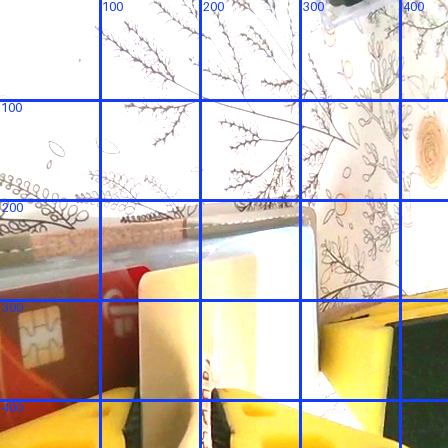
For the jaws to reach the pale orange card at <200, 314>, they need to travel 0.005 m to the right, 0.011 m up and 0.018 m forward.
